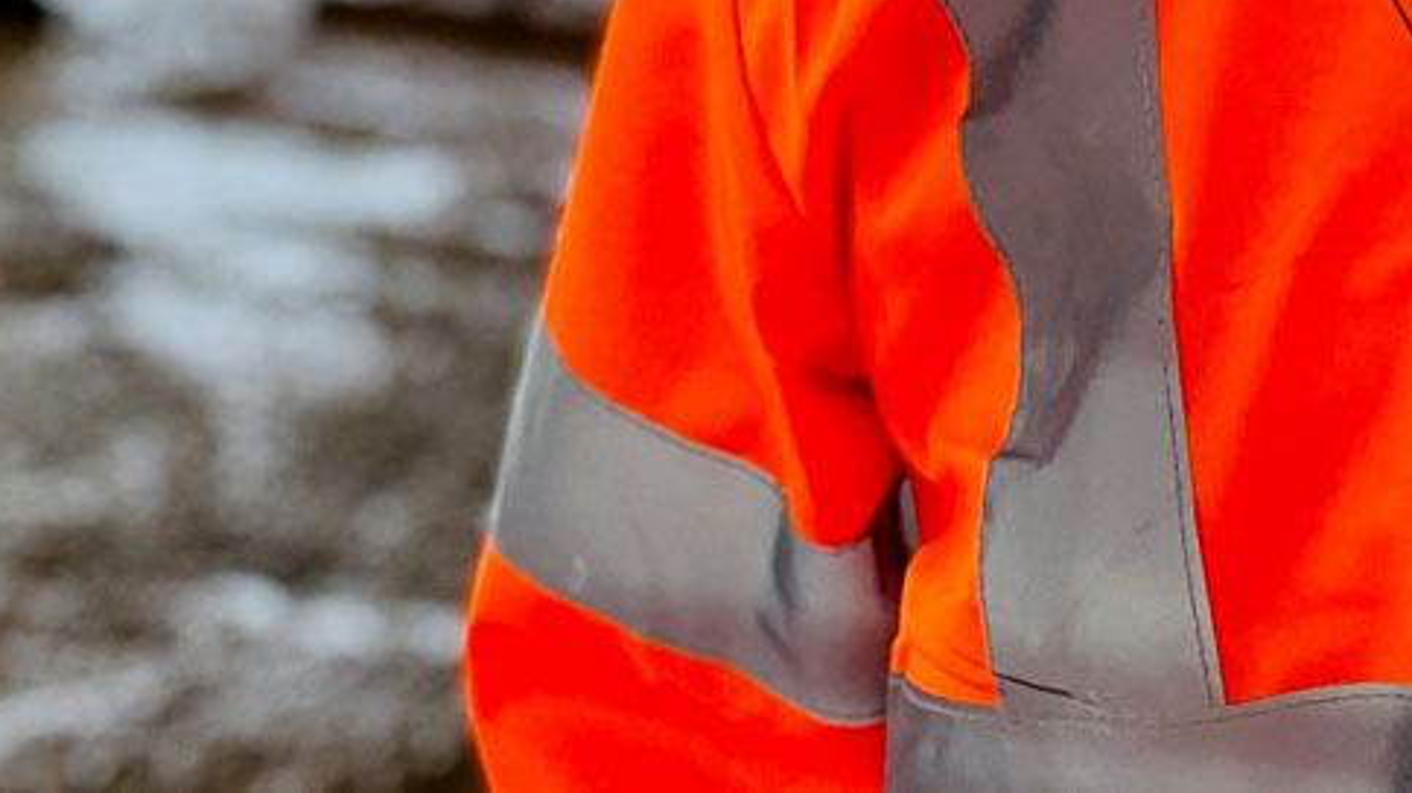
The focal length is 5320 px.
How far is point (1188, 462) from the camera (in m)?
1.582
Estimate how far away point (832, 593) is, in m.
1.733
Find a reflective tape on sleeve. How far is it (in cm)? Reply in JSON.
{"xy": [684, 549], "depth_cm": 173.5}
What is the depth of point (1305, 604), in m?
1.602
